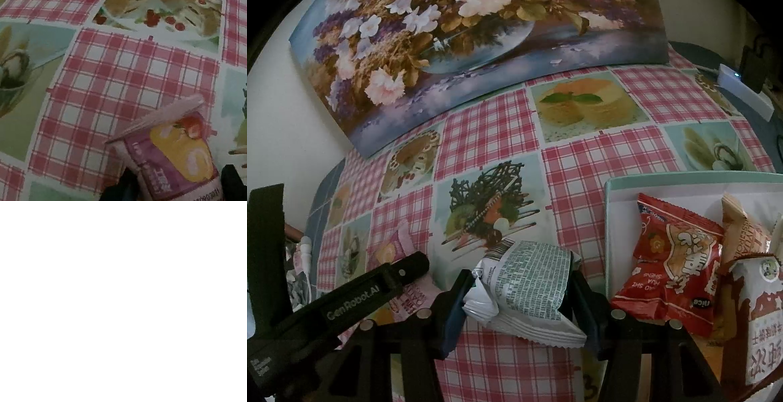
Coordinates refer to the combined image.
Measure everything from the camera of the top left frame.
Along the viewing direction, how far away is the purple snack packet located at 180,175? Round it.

4 in

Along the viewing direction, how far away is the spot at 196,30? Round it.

6 in

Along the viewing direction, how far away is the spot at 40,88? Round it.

6 in

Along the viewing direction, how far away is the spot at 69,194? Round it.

5 in

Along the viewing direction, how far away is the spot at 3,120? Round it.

6 in

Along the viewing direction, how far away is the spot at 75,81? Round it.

6 in

